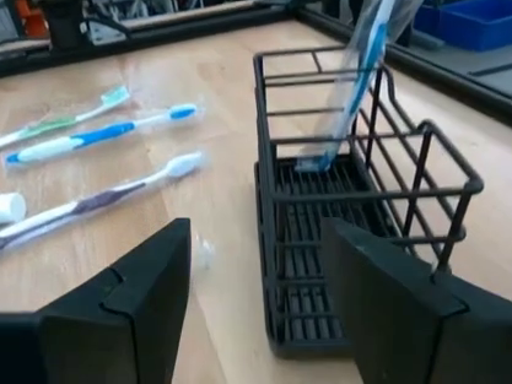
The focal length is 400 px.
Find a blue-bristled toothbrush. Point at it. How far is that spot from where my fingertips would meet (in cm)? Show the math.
Where the fingertips would meet: pixel (256, 232), depth ≈ 10.9 cm
Blue-bristled toothbrush: pixel (62, 145), depth ≈ 37.8 cm
Ahead = object depth - fingertip depth = 37.8 - 10.9 = 26.9 cm
Right of the fingertips ≈ -16.0 cm
Down from the fingertips ≈ -3.7 cm
Total distance = √(ahead² + right² + down²) = √(26.9² + (-16.0)² + (-3.7)²) = 31.5 cm
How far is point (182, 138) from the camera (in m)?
0.386
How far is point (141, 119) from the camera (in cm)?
42.6
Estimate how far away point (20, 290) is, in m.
0.250
